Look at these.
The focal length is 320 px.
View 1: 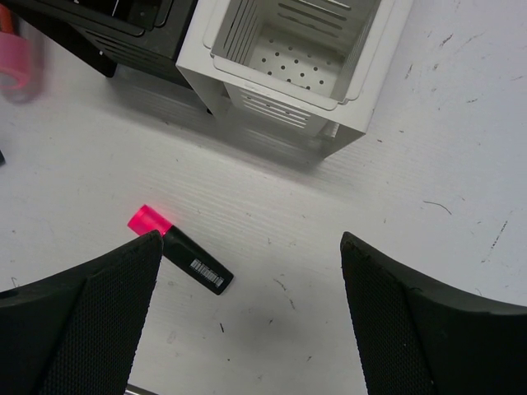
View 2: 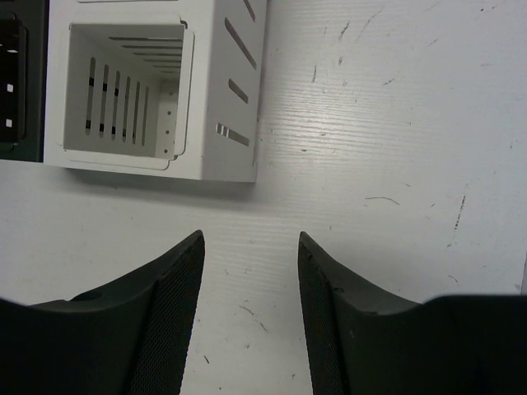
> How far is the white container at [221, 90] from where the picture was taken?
~0.193 m
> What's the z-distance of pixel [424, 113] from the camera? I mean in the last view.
~0.271 m
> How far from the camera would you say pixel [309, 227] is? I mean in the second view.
~0.296 m
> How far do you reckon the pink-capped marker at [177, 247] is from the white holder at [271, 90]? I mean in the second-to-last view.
~0.174 m
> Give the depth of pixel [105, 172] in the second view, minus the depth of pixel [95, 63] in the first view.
0.068 m
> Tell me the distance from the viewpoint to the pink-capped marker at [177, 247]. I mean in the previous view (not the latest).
~0.285 m
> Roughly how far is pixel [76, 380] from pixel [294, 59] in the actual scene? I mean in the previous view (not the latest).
~0.261 m
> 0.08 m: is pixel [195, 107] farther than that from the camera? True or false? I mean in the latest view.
true
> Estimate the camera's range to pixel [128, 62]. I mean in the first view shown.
~0.251 m
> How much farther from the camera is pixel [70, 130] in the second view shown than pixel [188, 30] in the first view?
0.030 m
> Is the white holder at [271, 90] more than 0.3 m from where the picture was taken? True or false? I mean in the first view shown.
false
